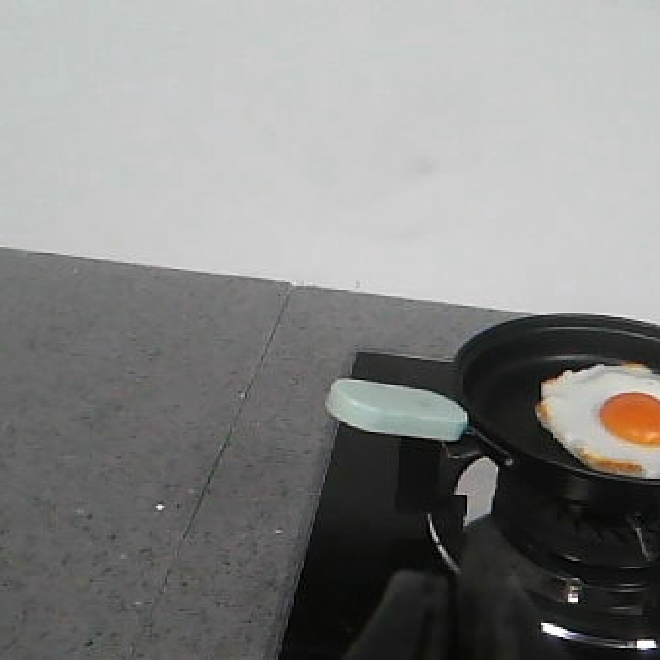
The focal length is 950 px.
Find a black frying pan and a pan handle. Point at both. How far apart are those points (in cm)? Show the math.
Black frying pan: at (505, 365), depth ≈ 50.3 cm
Pan handle: at (361, 403), depth ≈ 37.5 cm
Difference across the image ≈ 6.6 cm
Depth difference = 50.3 - 37.5 = 12.8 cm
Total distance = sqrt(difference across the image^2 + depth difference^2) = sqrt(6.6^2 + 12.8^2) = 14.4 cm
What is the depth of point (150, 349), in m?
0.627
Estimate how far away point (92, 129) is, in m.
0.673
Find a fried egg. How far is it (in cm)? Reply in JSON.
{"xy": [629, 419], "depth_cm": 46.5}
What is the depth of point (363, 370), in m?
0.632
